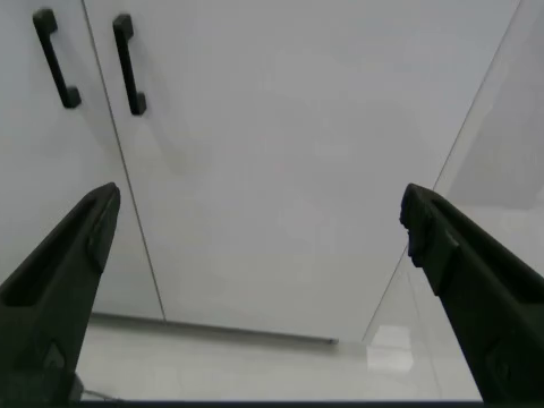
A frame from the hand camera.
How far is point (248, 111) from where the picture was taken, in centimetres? 40 cm.
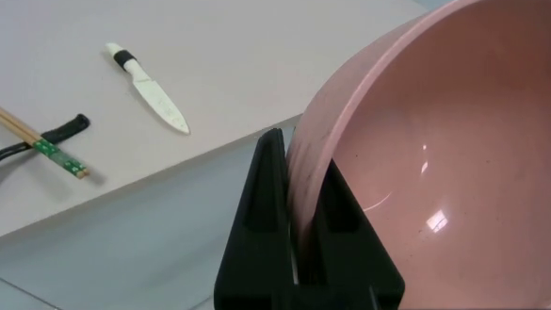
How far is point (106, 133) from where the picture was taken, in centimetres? 37 cm.
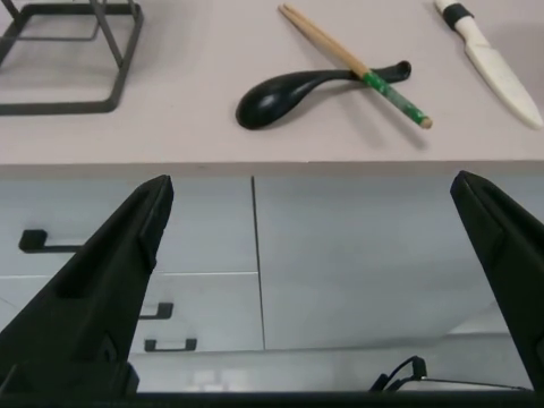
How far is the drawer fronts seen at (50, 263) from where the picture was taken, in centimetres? 45 cm.
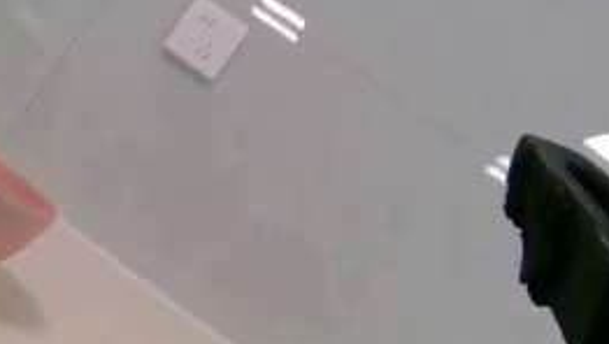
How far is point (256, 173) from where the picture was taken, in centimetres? 99 cm.
